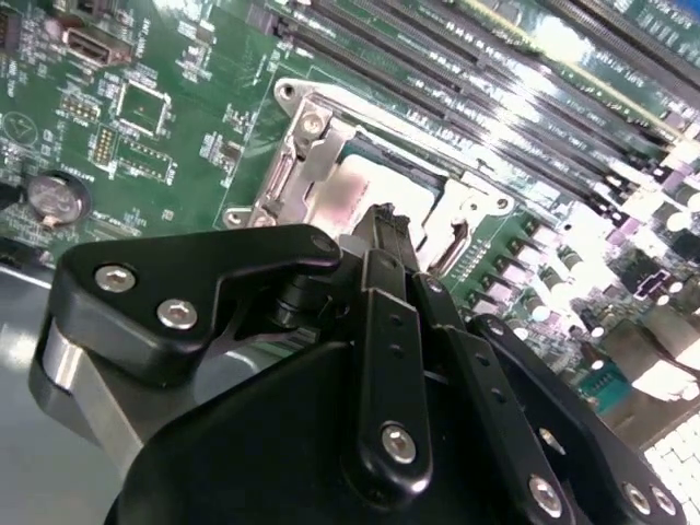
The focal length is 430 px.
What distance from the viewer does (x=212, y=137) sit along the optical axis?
16.2cm

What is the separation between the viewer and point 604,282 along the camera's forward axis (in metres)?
0.195

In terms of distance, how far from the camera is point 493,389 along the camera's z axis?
8.5 cm

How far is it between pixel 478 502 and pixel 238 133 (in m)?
0.140

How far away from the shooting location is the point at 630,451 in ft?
0.296

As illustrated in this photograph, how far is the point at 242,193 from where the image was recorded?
17.3 centimetres

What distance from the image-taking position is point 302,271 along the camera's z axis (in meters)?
0.106

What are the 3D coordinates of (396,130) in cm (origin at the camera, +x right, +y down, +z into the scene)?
(1.7, -4.7, 15.8)

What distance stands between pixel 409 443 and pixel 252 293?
51 millimetres

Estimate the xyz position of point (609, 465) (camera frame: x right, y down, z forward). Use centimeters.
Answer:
(5.0, 4.0, 8.3)

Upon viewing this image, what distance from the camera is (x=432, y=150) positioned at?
0.162 metres

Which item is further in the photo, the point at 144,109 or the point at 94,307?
the point at 144,109

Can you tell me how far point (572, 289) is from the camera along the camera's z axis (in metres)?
0.196

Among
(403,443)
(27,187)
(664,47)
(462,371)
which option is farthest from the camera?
(27,187)

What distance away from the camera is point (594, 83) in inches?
5.90

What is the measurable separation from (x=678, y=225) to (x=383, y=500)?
0.175m

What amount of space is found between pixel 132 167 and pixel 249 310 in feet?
0.324

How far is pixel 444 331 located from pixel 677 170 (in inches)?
4.62

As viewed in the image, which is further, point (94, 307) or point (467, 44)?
point (467, 44)

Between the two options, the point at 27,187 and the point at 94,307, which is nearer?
the point at 94,307

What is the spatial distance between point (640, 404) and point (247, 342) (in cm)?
20.1

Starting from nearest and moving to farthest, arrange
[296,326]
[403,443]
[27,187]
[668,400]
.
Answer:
[403,443] < [296,326] < [27,187] < [668,400]

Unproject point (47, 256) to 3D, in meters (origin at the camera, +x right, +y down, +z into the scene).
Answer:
(-0.133, -0.002, 0.189)
